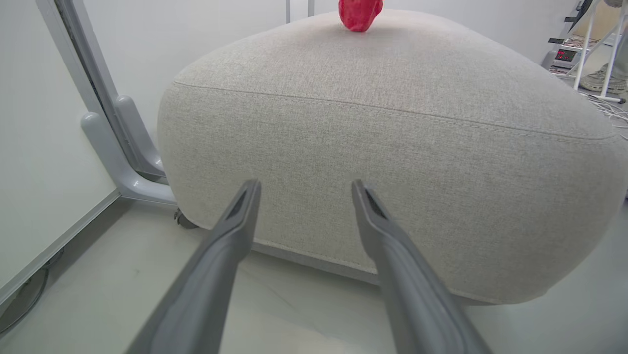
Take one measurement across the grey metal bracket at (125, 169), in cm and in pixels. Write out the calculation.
Actual size ≈ 19.4 cm
Opposite edges: (81, 122), (155, 201)
Size in the image = √((155 − 81)² + (201 − 122)²) = 108 px
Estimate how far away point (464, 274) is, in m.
0.269
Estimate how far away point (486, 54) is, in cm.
28.7
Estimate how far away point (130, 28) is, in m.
0.474
